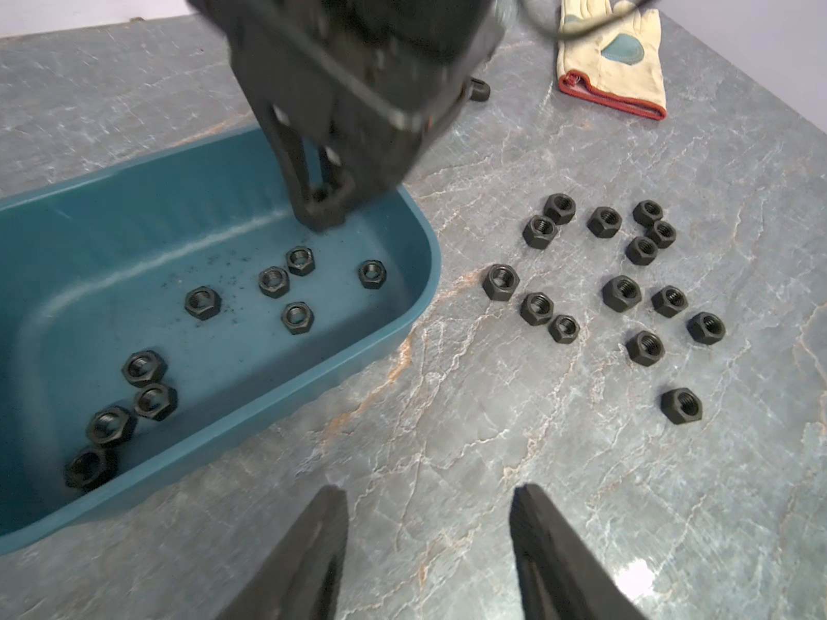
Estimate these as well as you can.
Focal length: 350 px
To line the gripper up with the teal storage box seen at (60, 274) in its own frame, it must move 0.7 cm up.
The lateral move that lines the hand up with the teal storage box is 22.3 cm left.
